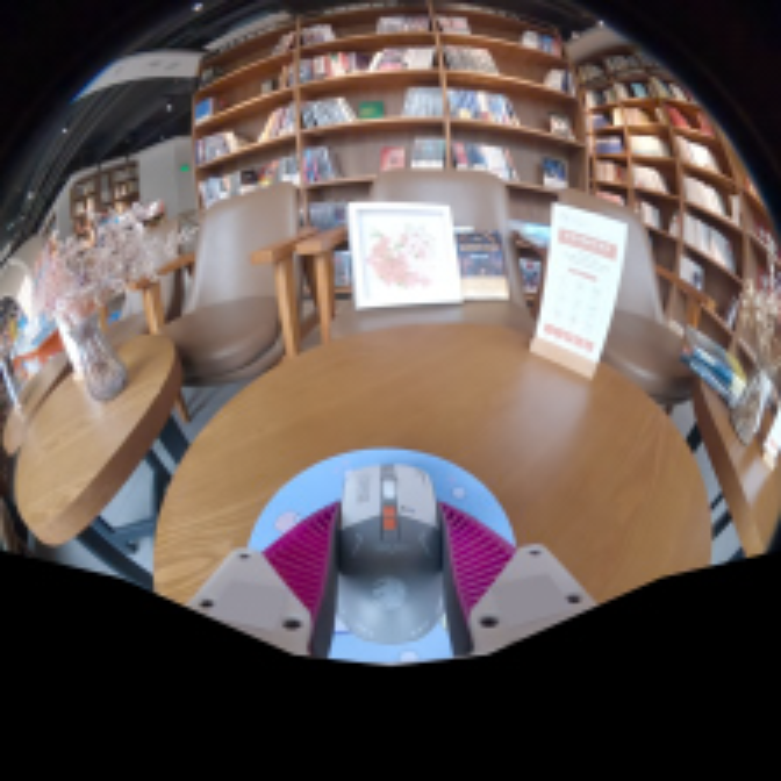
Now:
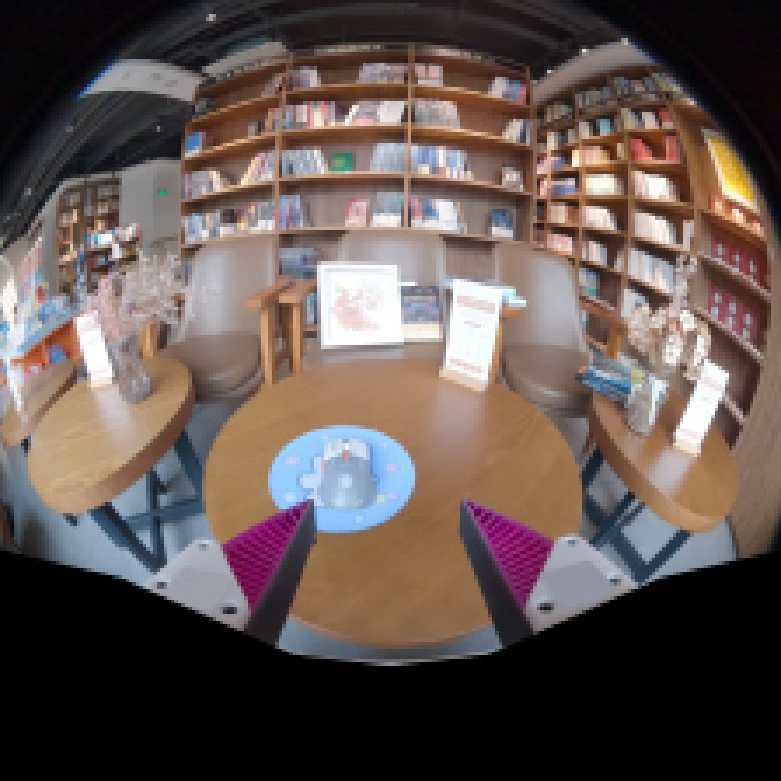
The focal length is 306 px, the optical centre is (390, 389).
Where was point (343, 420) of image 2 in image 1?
[385, 433]
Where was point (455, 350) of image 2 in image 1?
[552, 313]
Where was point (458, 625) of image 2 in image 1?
out of view
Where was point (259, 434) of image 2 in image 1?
[243, 461]
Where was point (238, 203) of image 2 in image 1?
[259, 162]
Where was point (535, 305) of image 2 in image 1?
hidden
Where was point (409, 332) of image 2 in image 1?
[469, 289]
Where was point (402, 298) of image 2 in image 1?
[457, 245]
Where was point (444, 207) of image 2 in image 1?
[492, 153]
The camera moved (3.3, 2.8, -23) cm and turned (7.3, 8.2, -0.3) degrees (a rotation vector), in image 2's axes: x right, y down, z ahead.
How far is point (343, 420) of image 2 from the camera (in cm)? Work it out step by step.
Same point in image 1: (385, 433)
Lens distortion: small
With the camera's turn undone = (385, 433) rotated by (-7.3, -8.2, 0.3) degrees = (340, 475)
Parallax in y = 475 - 420 = 55 px
Pixels from centre = 475 - 389 = 86 px
Depth = (focal length × move down - pixels from centre × move ahead) / parallax = (306 × 2.8 - 86 × (-23)) / 55 = (856.8 - (-1978)) / 55 = 2834.8 / 55 = 51.5 cm
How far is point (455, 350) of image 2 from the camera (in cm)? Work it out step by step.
Same point in image 1: (552, 313)
Lens distortion: too large to triangulate
Depth by eye ≈ 64.1 cm
